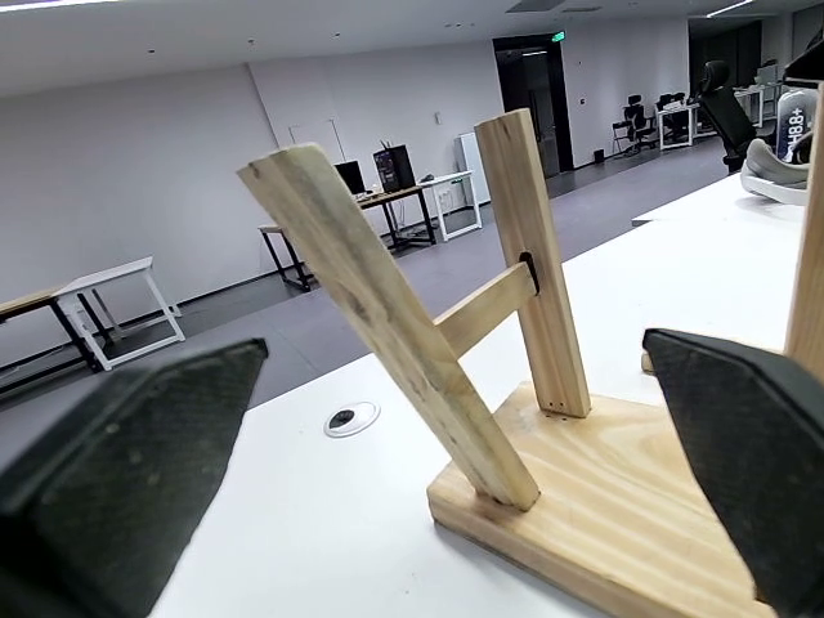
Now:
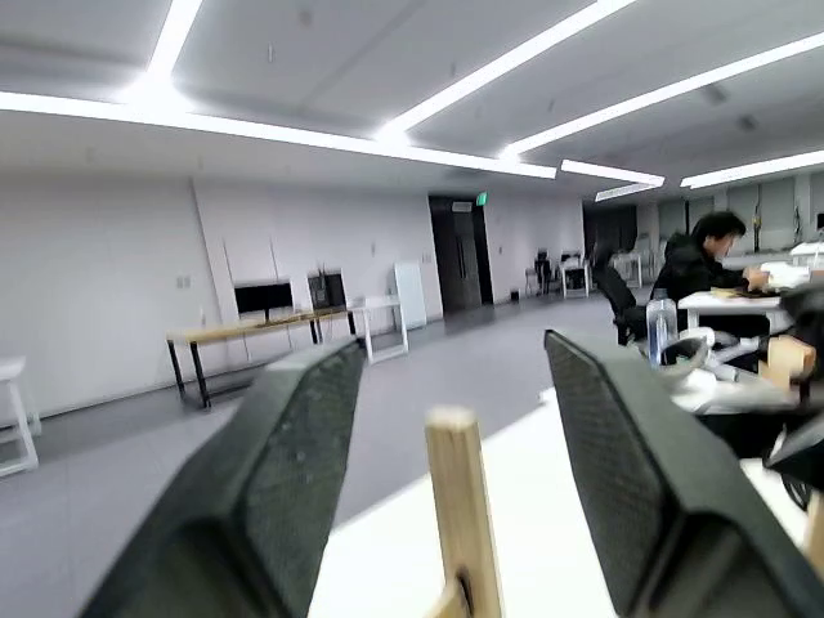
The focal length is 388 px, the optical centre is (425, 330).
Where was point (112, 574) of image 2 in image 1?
on the gripper
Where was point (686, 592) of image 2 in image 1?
on the gripper
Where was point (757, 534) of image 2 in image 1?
on the gripper
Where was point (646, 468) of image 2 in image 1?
on the gripper
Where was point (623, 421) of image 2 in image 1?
on the gripper
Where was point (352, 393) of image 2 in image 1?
on the gripper
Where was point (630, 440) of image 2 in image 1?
on the gripper
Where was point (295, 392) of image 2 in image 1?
on the gripper
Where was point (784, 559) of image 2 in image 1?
on the gripper
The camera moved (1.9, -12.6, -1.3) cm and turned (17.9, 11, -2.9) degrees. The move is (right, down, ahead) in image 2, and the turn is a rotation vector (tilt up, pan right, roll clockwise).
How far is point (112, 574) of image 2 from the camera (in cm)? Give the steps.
Same point in image 1: it moves with the camera, so can't triangulate
Estimated depth ~ 4.5 cm
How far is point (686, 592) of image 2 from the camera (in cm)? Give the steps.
Same point in image 1: it moves with the camera, so can't triangulate
Estimated depth ~ 5.1 cm
